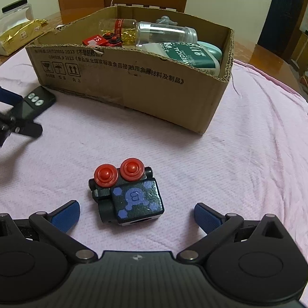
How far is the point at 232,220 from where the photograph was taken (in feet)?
0.273

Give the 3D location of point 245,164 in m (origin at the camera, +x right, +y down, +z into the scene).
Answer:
(0.103, 0.010, 0.180)

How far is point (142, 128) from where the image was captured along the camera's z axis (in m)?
0.191

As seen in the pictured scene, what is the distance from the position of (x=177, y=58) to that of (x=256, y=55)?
359mm

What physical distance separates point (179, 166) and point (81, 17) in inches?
23.55

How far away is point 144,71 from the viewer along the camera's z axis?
0.148m

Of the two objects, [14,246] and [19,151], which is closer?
[14,246]

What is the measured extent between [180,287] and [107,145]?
6.08 inches

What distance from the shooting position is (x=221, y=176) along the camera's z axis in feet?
0.557

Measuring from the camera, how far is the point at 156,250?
13.0 centimetres

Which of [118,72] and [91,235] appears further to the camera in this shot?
[118,72]

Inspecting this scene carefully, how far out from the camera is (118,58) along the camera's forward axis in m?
0.144

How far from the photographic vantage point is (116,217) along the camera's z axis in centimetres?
12.0

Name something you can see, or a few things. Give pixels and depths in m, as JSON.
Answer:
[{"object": "gold packet", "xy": [18, 33], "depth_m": 0.276}, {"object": "pink tablecloth", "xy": [250, 166], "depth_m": 0.179}]

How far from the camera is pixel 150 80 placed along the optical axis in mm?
153

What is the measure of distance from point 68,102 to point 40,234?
0.184 metres

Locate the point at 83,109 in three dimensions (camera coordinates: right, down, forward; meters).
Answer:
(-0.084, -0.055, 0.198)

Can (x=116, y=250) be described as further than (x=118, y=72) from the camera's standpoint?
No
